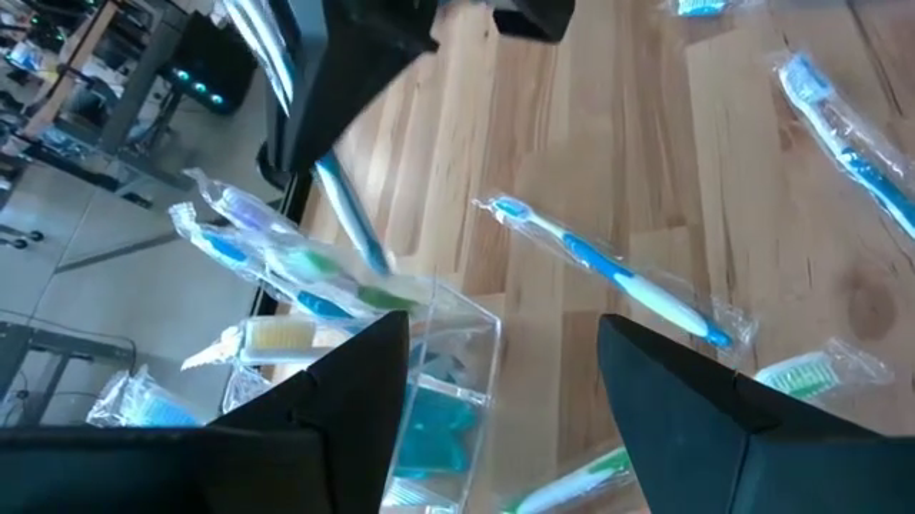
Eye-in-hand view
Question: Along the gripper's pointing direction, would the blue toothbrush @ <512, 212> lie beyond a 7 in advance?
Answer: Yes.

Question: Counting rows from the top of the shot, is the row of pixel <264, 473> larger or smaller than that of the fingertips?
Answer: The row number is larger for pixel <264, 473>.

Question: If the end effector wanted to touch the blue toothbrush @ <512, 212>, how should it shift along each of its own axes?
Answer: Move the gripper 1.1 in right, 1.2 in down and 9.7 in forward.

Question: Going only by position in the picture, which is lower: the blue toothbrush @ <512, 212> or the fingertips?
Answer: In the picture, the fingertips appear lower than the blue toothbrush @ <512, 212>.

